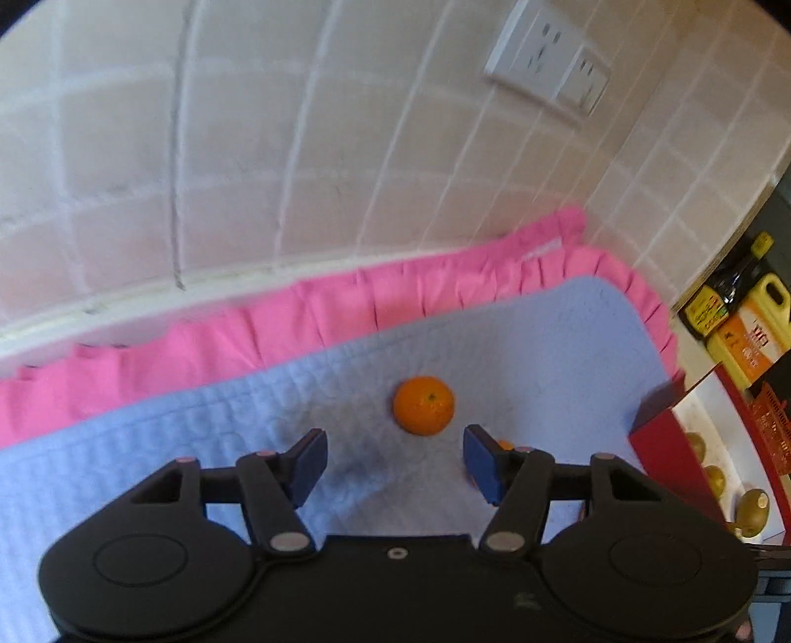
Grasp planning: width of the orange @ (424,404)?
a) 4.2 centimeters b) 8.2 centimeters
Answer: a
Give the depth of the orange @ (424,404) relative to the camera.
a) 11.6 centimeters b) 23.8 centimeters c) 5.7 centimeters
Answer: b
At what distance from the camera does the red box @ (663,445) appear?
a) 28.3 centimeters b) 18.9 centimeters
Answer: a
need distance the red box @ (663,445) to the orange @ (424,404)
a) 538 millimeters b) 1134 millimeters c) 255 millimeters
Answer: c
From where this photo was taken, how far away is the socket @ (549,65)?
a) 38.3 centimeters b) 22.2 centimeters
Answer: b
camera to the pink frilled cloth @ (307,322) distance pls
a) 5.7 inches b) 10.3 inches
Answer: b
